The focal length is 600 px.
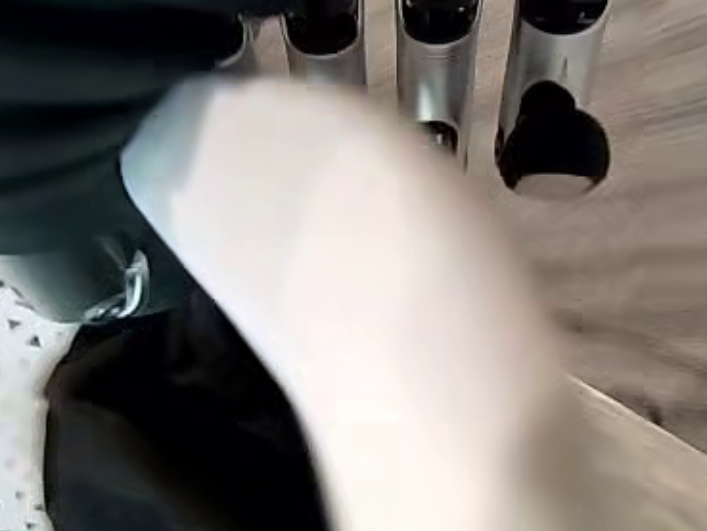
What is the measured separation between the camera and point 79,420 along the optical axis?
0.165 metres

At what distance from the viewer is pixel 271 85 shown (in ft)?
0.254

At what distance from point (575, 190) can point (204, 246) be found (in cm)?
6.6

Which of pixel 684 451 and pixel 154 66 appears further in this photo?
pixel 684 451

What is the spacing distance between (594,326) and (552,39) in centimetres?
74.8

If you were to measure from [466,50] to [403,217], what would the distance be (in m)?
0.065

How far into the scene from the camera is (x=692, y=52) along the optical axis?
868mm

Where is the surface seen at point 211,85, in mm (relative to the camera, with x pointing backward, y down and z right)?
(-76, -22, -17)

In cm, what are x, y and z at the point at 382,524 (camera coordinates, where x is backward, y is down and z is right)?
(-8.6, 3.7, 0.4)

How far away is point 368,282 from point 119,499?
0.117 metres

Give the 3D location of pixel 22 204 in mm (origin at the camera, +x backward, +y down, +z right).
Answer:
(-78, -8, -41)

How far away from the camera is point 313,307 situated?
2.99 inches

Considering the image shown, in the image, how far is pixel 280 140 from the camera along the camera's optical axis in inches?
3.00

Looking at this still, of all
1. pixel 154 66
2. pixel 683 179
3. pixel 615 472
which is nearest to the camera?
pixel 154 66

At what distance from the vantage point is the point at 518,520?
0.078 m

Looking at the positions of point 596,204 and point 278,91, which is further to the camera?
point 596,204

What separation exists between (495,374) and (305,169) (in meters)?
0.037

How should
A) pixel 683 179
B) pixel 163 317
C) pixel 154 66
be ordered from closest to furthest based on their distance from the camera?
1. pixel 154 66
2. pixel 163 317
3. pixel 683 179

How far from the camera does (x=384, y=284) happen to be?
7.6 cm

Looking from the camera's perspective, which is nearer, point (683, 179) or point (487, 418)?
point (487, 418)

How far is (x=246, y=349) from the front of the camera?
0.570 ft

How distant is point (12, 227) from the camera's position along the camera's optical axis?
0.273 ft

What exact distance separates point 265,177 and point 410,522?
0.050m
